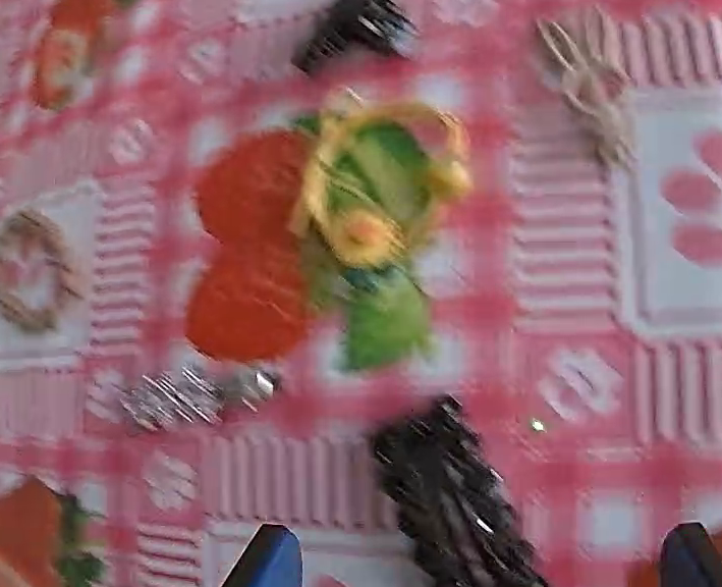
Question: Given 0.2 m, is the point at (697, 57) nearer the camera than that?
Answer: yes

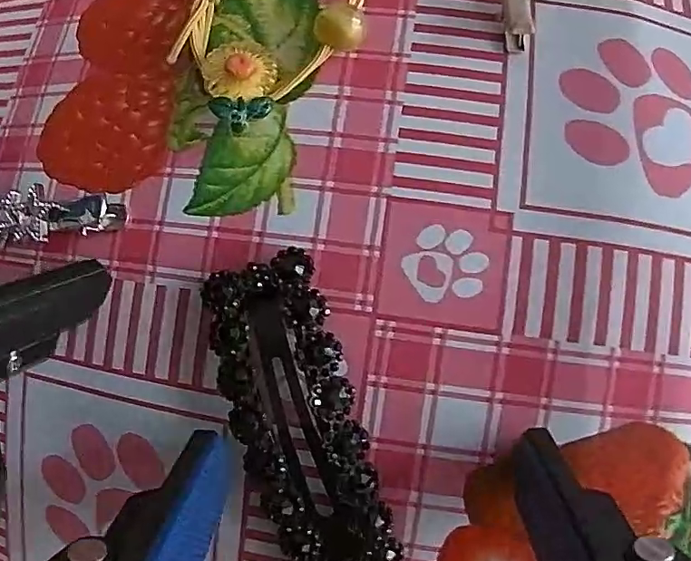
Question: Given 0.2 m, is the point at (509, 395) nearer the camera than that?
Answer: yes

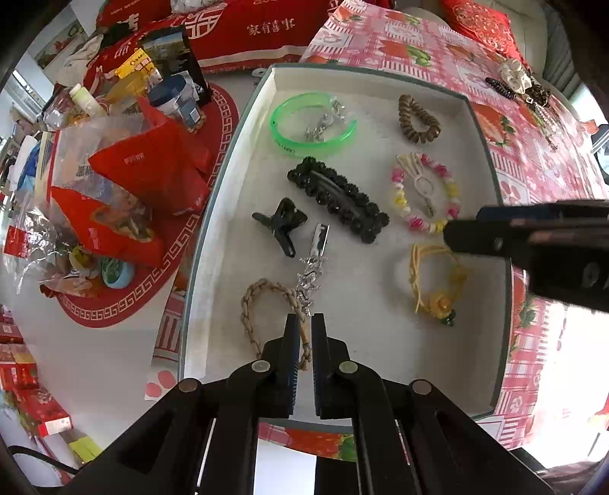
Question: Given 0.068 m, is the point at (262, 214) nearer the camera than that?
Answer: no

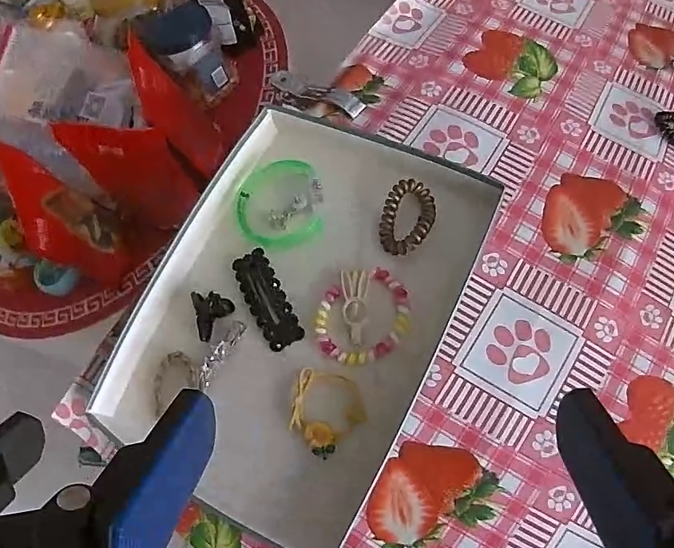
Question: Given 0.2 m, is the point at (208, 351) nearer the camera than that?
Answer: no

